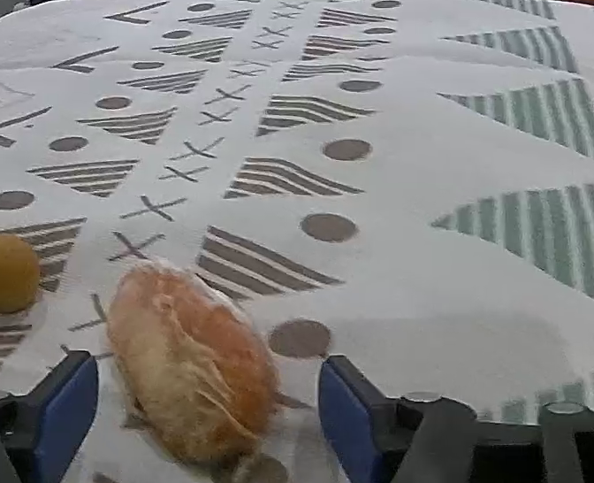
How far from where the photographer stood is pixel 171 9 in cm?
43.7

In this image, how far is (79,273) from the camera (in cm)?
21.8

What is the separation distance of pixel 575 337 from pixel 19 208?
0.672 ft

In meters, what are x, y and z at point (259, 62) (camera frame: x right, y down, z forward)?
(-0.019, -0.096, 0.345)

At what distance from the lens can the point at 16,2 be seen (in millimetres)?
1795

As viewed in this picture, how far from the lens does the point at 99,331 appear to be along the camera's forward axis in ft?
0.656

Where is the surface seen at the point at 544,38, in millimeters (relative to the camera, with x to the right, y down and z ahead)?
(143, -111, 343)

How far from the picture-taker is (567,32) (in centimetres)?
35.3

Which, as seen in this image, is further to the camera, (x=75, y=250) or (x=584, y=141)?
(x=584, y=141)

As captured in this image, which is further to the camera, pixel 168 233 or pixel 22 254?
pixel 168 233

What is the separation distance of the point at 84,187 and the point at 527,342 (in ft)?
0.577

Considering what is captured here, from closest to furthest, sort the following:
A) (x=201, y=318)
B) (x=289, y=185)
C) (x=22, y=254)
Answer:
(x=201, y=318) < (x=22, y=254) < (x=289, y=185)

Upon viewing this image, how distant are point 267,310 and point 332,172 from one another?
0.232 ft

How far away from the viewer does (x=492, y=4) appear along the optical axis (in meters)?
0.394

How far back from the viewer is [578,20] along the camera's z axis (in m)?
0.367

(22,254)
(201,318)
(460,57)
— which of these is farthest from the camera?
(460,57)

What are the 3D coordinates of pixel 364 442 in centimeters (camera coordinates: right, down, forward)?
(1.1, 3.1, 10.0)

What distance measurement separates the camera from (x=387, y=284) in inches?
7.98

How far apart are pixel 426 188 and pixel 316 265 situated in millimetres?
55

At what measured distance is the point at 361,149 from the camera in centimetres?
25.9

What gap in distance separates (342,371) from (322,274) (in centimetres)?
8.9

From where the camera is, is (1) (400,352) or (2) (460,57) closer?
(1) (400,352)

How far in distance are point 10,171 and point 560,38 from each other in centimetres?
29.9
